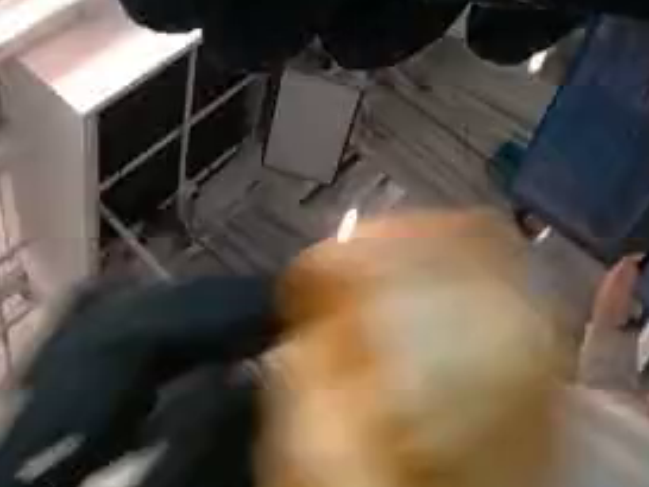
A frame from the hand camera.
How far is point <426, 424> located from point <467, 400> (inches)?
About 0.3 inches.

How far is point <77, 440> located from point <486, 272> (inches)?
About 3.4 inches.

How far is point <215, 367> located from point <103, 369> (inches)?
About 0.9 inches.

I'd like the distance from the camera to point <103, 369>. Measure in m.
Roughly 0.195 metres from the viewpoint.

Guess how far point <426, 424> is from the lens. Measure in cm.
I'd say 15.9 centimetres.

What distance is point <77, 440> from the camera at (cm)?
The depth is 18.8 centimetres.

